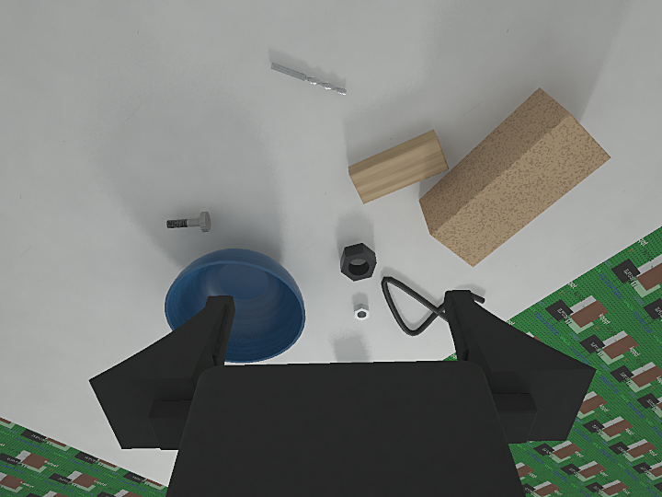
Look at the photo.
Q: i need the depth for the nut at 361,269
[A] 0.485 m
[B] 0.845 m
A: [A]
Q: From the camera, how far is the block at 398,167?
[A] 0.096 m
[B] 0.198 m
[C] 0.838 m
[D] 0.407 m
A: [D]
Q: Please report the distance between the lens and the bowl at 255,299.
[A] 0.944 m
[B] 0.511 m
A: [B]
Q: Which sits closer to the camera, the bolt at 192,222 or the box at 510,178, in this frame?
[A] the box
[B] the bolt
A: [A]
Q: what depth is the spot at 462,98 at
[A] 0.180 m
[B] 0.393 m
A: [B]
